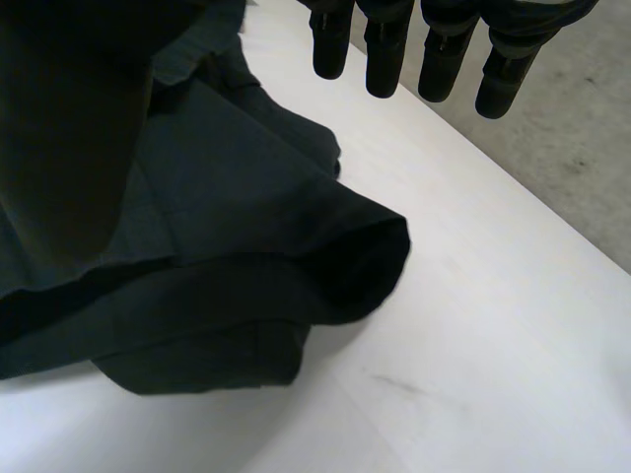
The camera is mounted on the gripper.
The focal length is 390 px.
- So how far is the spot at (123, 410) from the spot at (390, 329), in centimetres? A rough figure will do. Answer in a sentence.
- I'd say 18 centimetres.
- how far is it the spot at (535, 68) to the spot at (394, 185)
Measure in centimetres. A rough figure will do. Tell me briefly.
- Roughly 34 centimetres in a straight line.
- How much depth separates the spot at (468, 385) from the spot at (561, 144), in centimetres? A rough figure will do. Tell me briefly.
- 30 centimetres behind.
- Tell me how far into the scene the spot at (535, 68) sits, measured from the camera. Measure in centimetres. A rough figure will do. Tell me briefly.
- 58 centimetres from the camera.
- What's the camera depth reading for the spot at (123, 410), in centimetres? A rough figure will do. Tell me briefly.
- About 19 centimetres from the camera.
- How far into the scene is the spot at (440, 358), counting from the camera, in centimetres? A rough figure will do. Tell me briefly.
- Somewhere near 29 centimetres.
